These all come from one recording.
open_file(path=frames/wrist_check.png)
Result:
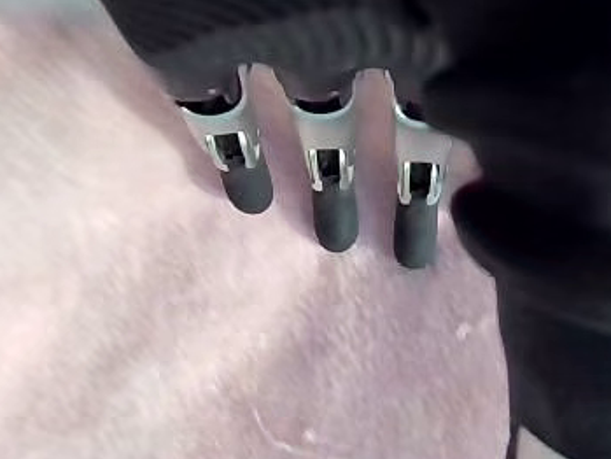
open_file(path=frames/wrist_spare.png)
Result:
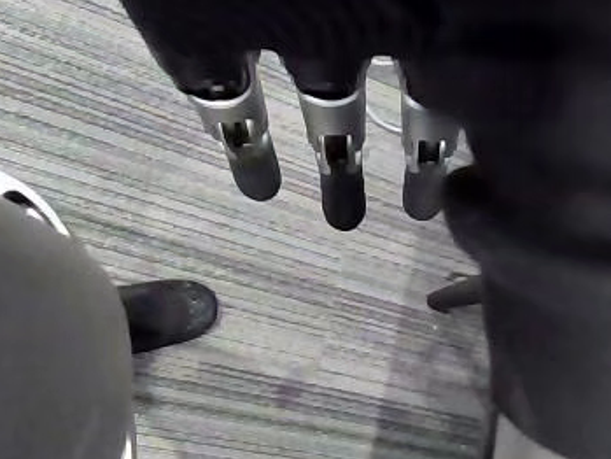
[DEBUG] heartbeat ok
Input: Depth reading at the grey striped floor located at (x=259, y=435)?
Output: 583 millimeters from the camera.
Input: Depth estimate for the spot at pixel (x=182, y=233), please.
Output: The spot at pixel (x=182, y=233) sits about 605 millimeters away.
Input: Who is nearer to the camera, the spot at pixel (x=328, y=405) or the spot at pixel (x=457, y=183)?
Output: Should be the spot at pixel (x=457, y=183).
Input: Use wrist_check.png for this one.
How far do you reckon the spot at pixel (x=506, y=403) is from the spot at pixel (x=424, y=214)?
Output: approx 63 millimeters
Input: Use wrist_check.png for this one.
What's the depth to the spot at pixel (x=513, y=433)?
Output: About 67 millimeters from the camera.
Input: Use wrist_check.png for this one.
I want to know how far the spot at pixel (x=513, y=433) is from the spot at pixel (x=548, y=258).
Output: My estimate is 30 millimeters.
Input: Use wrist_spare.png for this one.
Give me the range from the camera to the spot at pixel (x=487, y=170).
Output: The depth is 59 millimeters.
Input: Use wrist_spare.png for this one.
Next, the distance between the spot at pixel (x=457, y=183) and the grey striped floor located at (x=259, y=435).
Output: It's about 572 millimeters.
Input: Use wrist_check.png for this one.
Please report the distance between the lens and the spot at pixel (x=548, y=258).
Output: It's roughly 51 millimeters from the lens.
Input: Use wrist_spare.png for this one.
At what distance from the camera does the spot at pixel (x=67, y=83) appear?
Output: 605 millimeters or so.
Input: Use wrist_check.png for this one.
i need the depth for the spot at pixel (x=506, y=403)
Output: Around 149 millimeters.
